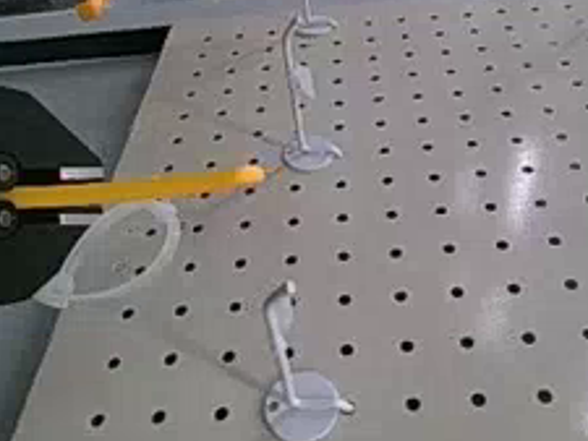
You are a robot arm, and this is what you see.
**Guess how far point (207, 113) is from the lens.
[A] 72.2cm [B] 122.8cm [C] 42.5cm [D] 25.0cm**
C

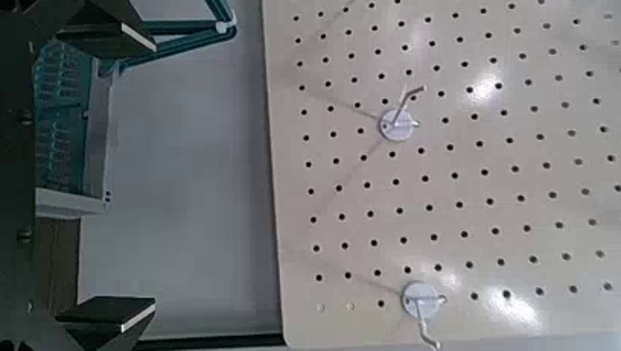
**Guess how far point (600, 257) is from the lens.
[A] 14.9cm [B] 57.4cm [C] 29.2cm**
C

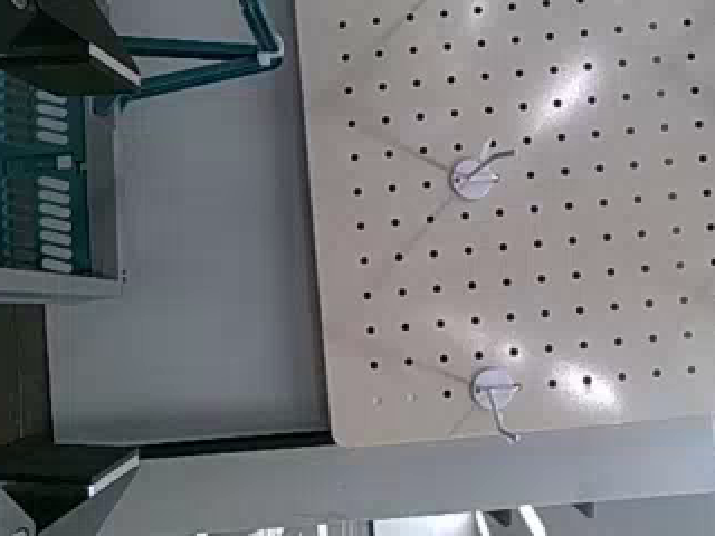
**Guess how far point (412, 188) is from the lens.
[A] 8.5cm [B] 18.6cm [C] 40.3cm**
C

